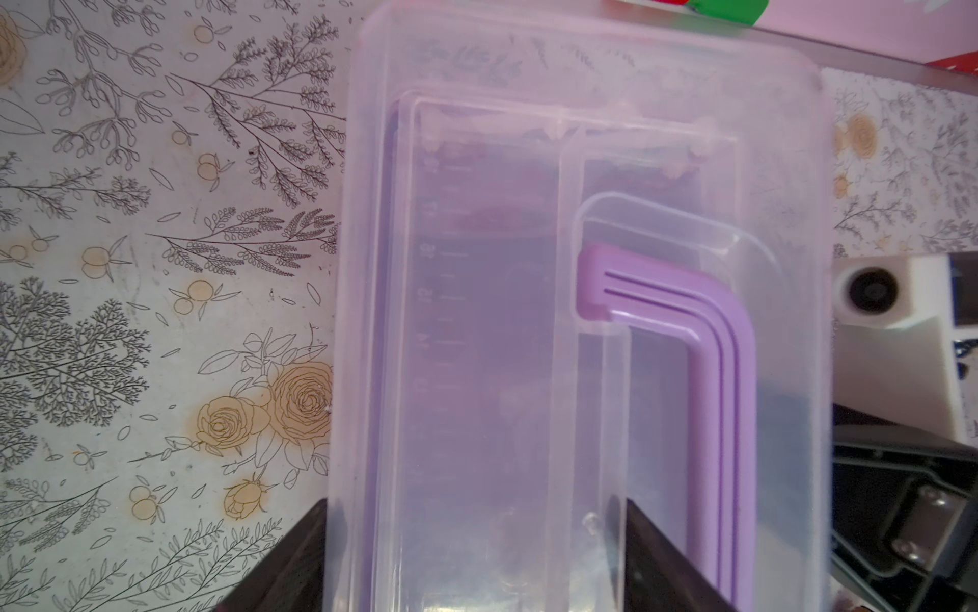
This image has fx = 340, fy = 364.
To be in line with the purple U-shaped handle located at (653, 296), the fingertips should slide 5.0 cm right.
By my estimate, the purple U-shaped handle located at (653, 296) is 9.4 cm from the camera.
